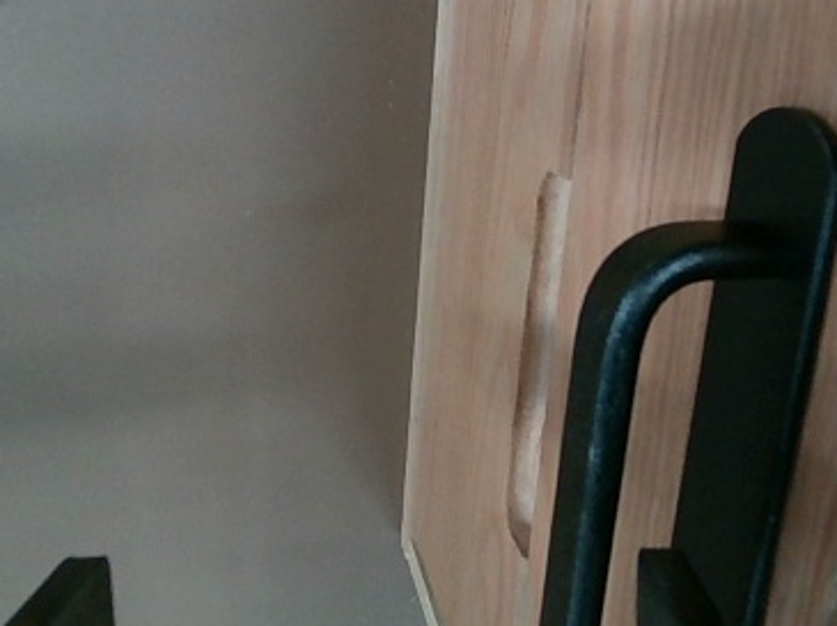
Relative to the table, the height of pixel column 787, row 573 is 28 cm.
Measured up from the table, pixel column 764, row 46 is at 25 cm.
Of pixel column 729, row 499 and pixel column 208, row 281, pixel column 729, row 499 is higher.
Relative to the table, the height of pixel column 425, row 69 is 0 cm.
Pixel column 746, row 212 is 25 cm above the table.
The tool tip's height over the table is 25 cm.
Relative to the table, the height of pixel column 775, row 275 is 27 cm.
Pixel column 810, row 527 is 28 cm above the table.
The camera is 39 cm above the table.
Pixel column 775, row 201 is 26 cm above the table.
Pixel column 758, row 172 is 25 cm above the table.
